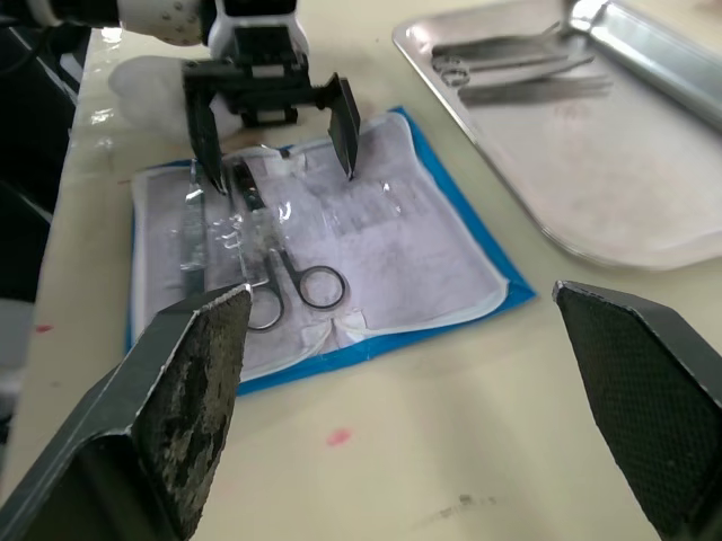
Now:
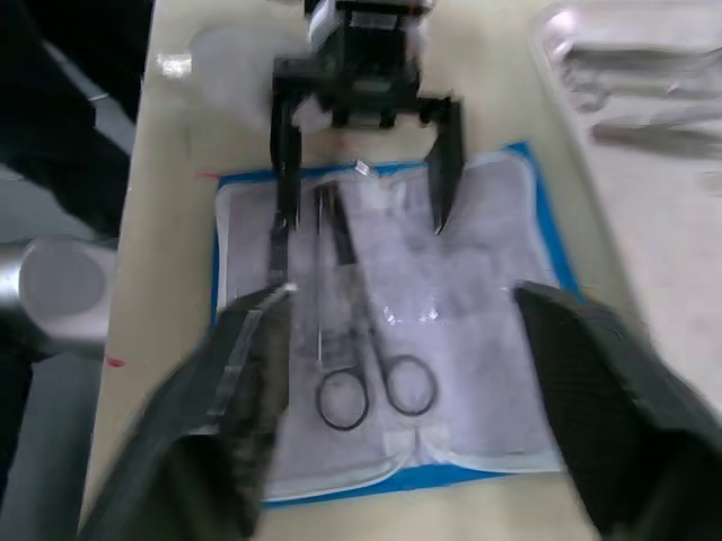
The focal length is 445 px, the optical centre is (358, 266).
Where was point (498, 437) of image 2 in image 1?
[408, 312]
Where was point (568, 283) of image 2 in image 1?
[454, 196]
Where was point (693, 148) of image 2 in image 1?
[547, 94]
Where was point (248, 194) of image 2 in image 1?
[165, 176]
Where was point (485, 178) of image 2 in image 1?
[374, 138]
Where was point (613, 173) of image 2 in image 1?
[482, 119]
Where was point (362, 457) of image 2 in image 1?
[282, 349]
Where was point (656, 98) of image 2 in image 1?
[509, 69]
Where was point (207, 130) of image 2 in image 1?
[129, 148]
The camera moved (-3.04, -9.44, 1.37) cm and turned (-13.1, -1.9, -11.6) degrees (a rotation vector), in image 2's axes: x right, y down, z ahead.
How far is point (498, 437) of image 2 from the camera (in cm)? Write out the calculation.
Match in image 1: (408, 312)
Lens distortion: small
Without the rotation = (408, 312) rotated by (13.1, 1.9, 11.6) degrees = (423, 221)
Parallax in y = 221 − 437 = -216 px
Pixels from centre = 221 − 266 = -45 px
Depth = (focal length × move down − pixels from centre × move ahead) / parallax = (445 × (-9.44) − (-45) × 1.37) / (-216) = (-4200.8 − (-61.65)) / (-216) = -4139.15 / (-216) = 19.2 cm
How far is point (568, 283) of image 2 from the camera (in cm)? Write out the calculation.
Match in image 1: (454, 196)
Lens distortion: small
Without the rotation = (454, 196) rotated by (13.1, 1.9, 11.6) degrees = (500, 110)
Parallax in y = 110 − 283 = -173 px
Pixels from centre = 110 − 266 = -156 px
Depth = (focal length × move down − pixels from centre × move ahead) / parallax = (445 × (-9.44) − (-156) × 1.37) / (-173) = (-4200.8 − (-213.72)) / (-173) = -3987.08 / (-173) = 23.0 cm
